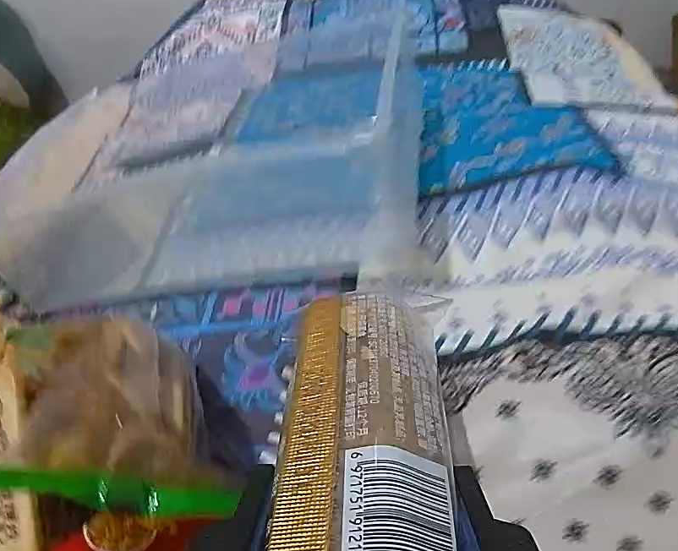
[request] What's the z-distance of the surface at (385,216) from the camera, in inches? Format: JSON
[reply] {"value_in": 8}
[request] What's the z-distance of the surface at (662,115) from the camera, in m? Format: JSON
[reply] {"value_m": 0.30}
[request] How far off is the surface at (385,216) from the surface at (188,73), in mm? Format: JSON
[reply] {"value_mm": 429}
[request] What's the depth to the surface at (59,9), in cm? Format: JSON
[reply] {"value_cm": 137}
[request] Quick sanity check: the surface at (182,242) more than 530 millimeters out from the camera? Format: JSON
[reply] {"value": false}
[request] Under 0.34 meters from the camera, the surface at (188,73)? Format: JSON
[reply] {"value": false}
